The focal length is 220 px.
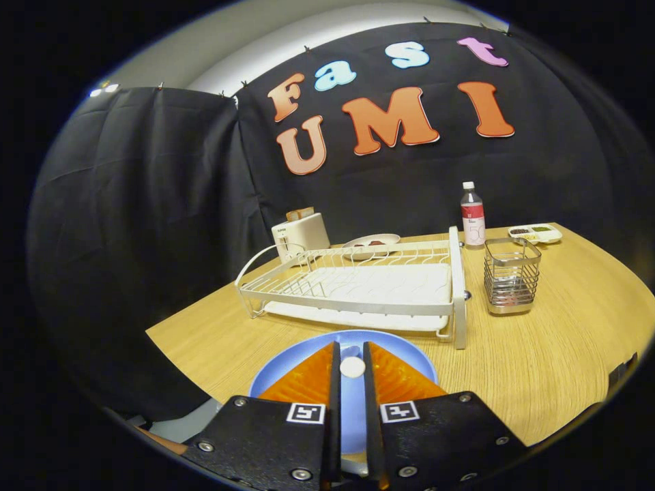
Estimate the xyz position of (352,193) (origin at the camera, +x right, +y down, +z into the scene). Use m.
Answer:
(0.100, -0.250, 0.903)

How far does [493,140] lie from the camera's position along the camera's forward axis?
533 mm

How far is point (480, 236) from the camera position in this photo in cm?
45.1

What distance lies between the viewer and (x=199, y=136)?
2.993 ft

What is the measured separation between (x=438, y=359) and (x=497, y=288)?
129mm

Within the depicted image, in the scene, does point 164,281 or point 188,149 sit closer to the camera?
point 164,281

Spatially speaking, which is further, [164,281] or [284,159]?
[284,159]

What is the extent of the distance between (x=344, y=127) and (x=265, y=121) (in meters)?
0.488

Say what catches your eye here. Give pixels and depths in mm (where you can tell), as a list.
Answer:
- blue plate [382, 339]
- wooden table [559, 354]
- white dish rack [355, 283]: 457 mm
- wire basket [511, 276]
- bottle [472, 215]: 446 mm
- spoon [352, 367]

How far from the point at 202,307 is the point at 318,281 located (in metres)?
0.354

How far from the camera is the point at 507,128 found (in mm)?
478

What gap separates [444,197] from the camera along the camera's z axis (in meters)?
0.710

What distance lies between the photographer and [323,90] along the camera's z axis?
0.786 meters

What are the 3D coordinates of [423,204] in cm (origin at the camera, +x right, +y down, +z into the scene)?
(35.1, -17.6, 76.1)

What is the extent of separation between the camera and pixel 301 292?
46.7 cm

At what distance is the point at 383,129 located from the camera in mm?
735

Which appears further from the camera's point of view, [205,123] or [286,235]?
[205,123]

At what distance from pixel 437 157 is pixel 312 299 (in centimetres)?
71.3
